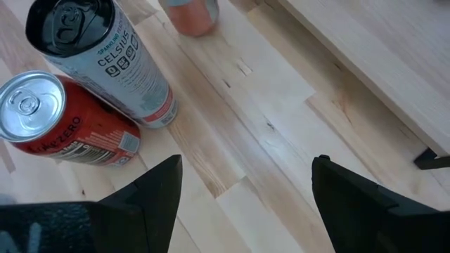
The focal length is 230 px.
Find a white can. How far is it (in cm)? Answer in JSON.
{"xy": [81, 32], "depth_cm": 13.8}
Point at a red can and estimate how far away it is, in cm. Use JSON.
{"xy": [60, 125], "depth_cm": 15.9}
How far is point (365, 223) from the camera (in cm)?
6.9
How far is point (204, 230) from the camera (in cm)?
24.2
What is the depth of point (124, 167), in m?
0.27
